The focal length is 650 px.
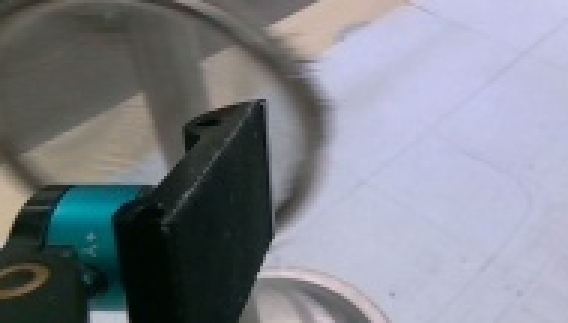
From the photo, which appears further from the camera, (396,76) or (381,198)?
(396,76)

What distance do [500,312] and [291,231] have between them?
13.3 centimetres

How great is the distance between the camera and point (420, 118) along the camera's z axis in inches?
18.43

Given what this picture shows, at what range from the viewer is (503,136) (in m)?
0.444

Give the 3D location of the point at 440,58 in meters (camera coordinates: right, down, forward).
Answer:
(0.130, -0.085, 0.521)

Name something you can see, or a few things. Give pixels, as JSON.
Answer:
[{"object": "blurred ring", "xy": [133, 76]}]

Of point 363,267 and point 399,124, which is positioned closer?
point 363,267

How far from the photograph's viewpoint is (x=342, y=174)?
17.08 inches

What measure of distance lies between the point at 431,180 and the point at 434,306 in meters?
0.097

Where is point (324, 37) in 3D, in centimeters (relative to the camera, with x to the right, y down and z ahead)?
(3.7, -11.2, 58.3)

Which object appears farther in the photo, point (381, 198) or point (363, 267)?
point (381, 198)

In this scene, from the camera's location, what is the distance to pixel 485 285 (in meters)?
0.355

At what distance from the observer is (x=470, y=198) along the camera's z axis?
40.4 cm

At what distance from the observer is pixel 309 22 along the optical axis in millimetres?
608

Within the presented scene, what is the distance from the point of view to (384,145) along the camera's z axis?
0.451 metres

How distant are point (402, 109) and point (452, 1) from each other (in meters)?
0.172

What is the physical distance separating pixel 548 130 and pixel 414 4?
203mm

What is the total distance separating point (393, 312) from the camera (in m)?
0.351
